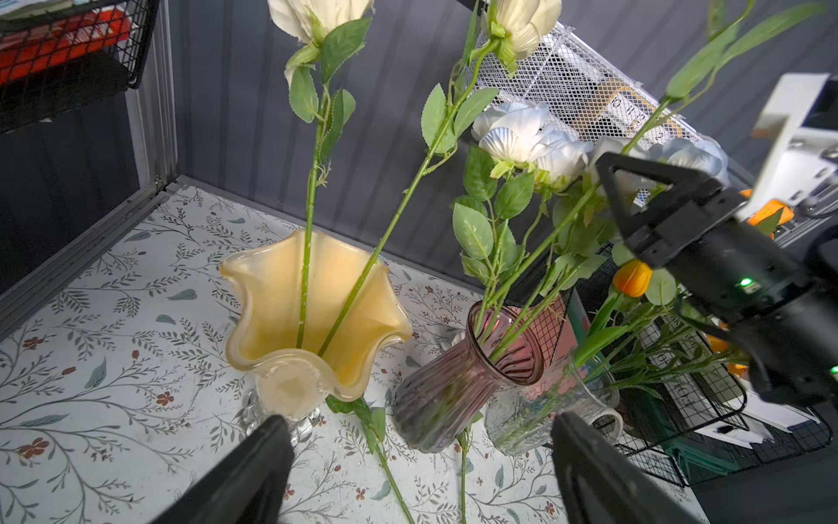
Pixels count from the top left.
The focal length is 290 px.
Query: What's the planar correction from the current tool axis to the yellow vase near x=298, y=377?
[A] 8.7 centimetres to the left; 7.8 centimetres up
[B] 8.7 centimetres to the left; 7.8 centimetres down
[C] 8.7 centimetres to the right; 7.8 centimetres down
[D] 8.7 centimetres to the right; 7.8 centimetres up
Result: B
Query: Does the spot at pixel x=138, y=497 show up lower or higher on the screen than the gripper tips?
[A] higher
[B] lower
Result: B
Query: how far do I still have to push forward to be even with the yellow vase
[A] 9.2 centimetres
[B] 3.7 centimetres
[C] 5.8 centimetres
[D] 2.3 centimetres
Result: A
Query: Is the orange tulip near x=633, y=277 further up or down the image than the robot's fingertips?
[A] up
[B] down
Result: A
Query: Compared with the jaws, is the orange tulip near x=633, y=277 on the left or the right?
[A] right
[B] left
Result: A
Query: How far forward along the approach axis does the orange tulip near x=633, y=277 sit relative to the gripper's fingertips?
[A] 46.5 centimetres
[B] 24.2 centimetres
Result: B
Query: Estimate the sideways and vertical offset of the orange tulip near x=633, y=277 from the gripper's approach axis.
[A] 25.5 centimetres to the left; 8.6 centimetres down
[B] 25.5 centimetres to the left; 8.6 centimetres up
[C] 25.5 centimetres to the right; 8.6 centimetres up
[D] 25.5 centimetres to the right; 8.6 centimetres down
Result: D
